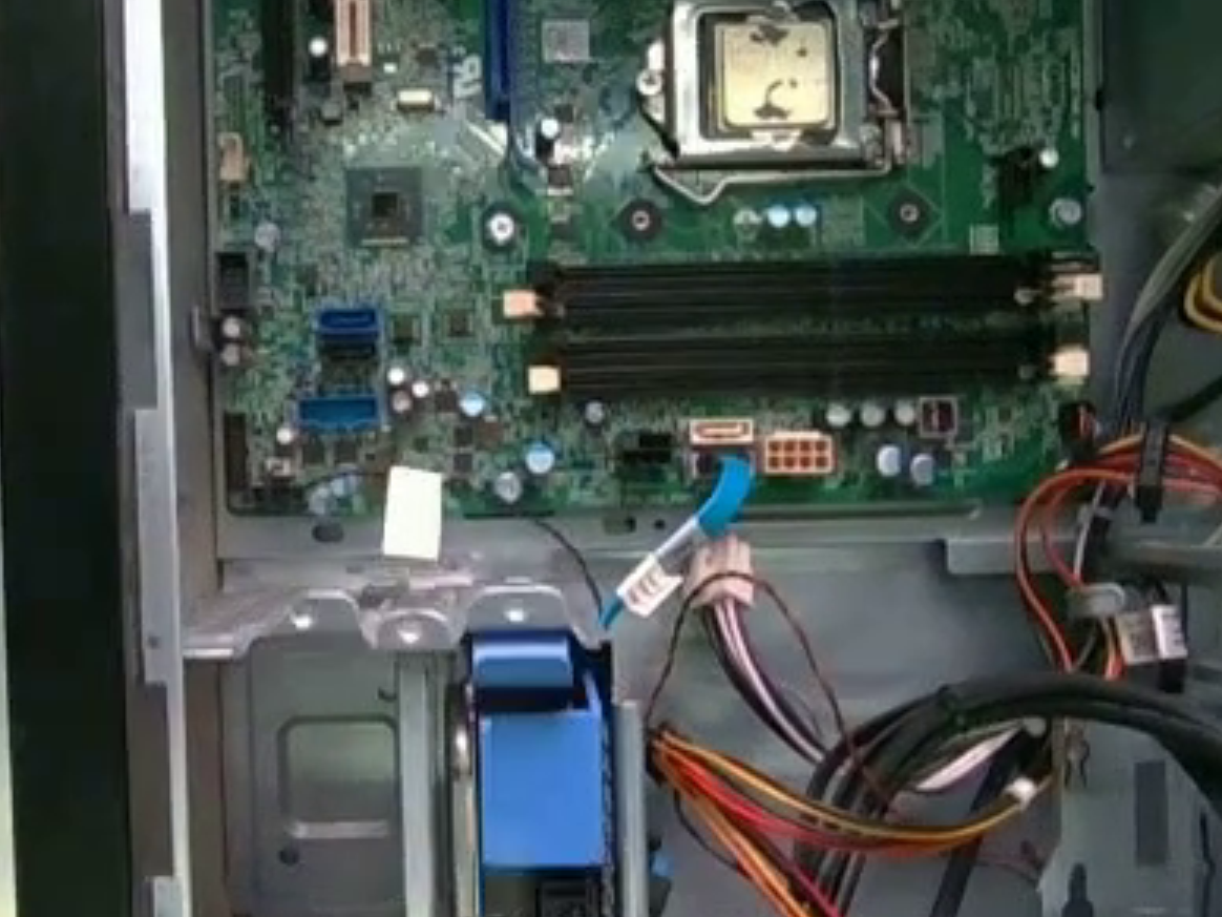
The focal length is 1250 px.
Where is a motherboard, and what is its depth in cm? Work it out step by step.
Pixel: (647, 70)
Endpoints: (212, 129), (1084, 129)
Size in pixels = 1084 - 212 = 872 px
Physical size ≈ 24.9 cm
Depth = focal length × physical size / size in pixels = 1250 × 24.9 / 872 = 35.7 cm
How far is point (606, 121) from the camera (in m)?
0.354
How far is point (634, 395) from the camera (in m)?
0.351
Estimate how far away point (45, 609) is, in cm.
20.0
